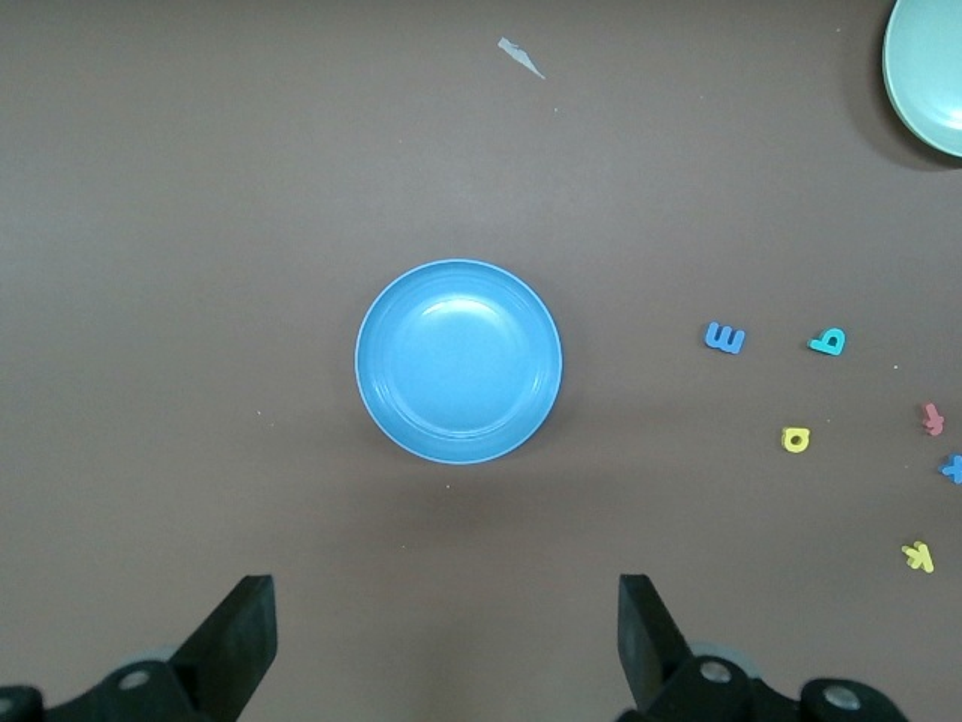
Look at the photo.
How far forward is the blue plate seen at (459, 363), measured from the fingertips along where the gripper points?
41.5cm
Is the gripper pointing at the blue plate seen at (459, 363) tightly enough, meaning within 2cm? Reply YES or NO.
NO
